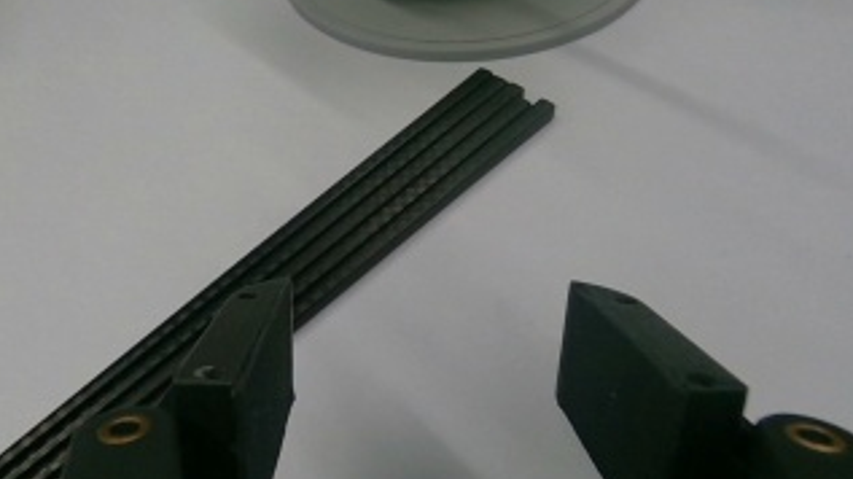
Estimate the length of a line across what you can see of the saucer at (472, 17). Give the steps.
True size: about 12.7 cm
Opposite edges: (297, 9), (625, 9)
Apparent size = 625 - 297 = 328 px
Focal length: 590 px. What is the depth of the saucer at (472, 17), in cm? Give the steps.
Depth = focal length * true size / apparent size = 590 * 12.7 / 328 = 22.8 cm
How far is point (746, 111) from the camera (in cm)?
18.7
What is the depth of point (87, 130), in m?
0.212
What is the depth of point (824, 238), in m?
0.158
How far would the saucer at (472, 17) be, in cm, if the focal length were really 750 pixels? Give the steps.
Depth = focal length * true size / apparent size = 750 * 12.7 / 328 = 29.0 cm
